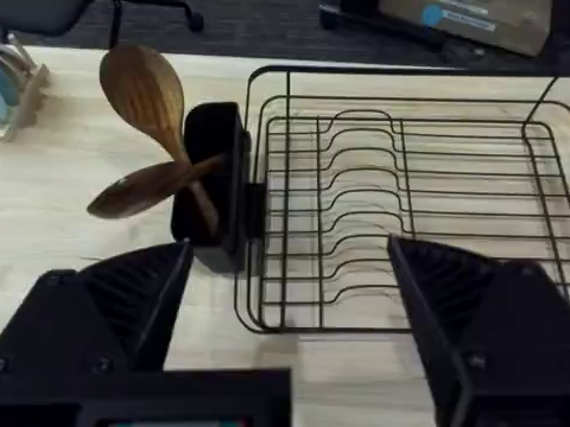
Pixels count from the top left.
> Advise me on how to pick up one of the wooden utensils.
Grip it gently by a part that sticks out of the black holder and draw it out along the direction it leans, so the holder isn't tipped or pulled.
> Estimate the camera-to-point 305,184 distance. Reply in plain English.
From where the picture was taken, point 305,184 is about 544mm away.
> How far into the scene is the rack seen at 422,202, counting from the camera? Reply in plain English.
The camera sees the rack seen at 422,202 at a depth of 536mm.
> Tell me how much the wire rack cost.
The photo doesn't show a price for the rack, so I can't tell what it cost.
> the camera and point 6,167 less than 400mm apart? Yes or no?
No.
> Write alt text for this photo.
A black wire dish rack on a pale wood-grain surface, with wooden utensils in a black holder at its side and dark gripper fingers in the foreground.
